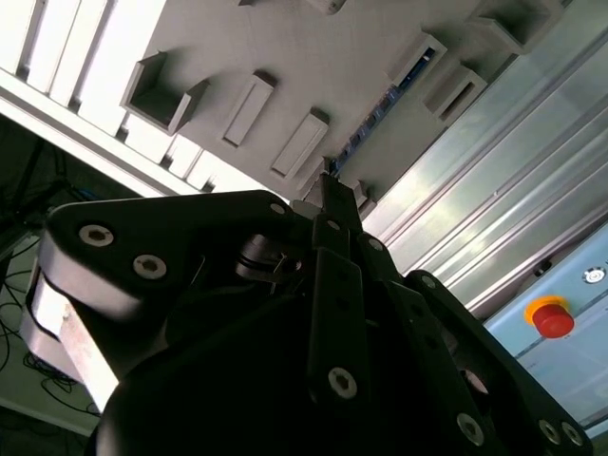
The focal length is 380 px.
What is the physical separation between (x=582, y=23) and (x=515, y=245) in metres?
0.177

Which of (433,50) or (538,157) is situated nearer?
(433,50)

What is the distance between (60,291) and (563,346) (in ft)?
1.390

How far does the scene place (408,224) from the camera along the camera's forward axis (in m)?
0.332

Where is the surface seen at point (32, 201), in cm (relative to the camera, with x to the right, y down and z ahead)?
(-73.0, -6.4, 100.5)

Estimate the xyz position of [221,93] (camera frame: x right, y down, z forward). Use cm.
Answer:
(-5.9, -9.6, 27.3)

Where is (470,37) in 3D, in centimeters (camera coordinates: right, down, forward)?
(11.1, -12.5, 24.7)

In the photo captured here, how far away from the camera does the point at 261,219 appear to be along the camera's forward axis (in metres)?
0.111

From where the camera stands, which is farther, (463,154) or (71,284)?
(463,154)

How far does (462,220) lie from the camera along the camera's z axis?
0.327 meters

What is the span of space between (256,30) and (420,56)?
0.108 metres

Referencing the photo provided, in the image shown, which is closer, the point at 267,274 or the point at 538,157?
the point at 267,274

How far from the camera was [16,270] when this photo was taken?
51.97 inches

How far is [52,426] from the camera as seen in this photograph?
6.071 feet

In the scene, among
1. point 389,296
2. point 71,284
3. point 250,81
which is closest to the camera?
point 71,284

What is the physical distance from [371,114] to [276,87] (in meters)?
0.071

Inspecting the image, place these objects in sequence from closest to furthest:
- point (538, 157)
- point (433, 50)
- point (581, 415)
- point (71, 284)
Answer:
point (71, 284) < point (433, 50) < point (538, 157) < point (581, 415)

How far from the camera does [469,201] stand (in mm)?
317

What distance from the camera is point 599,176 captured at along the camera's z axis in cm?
29.9

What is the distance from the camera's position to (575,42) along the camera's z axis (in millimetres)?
250

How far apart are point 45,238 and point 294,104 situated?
0.226 metres

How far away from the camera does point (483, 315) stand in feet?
1.250

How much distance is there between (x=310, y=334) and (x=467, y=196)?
28.1 cm
